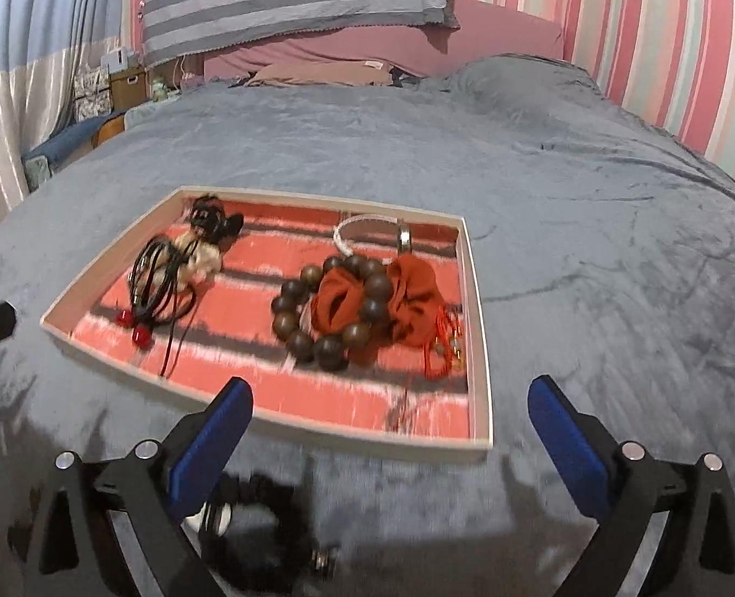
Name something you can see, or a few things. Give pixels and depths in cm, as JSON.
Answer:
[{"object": "black scrunchie", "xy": [265, 533], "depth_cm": 13.4}]

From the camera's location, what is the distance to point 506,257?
0.326 meters

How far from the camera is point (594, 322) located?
0.803 feet

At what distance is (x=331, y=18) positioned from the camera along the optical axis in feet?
4.077

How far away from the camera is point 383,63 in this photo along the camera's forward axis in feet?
4.580

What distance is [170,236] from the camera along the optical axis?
325mm

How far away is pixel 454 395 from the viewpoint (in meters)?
0.207

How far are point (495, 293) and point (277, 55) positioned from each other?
1757 millimetres

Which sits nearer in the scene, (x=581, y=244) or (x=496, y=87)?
(x=581, y=244)

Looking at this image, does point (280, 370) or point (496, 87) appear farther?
point (496, 87)

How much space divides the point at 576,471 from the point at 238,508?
158 millimetres

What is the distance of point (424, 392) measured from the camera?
209 mm

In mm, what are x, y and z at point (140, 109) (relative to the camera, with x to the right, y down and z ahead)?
(-1304, -1040, 1346)

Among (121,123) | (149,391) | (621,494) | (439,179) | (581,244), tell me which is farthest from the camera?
(121,123)

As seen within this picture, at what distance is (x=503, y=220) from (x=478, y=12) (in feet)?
5.499

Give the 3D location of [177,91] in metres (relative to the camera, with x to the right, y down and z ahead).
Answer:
(-1.151, -1.206, 1.480)

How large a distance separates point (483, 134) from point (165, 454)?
840 millimetres

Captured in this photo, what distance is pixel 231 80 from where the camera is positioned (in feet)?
4.305
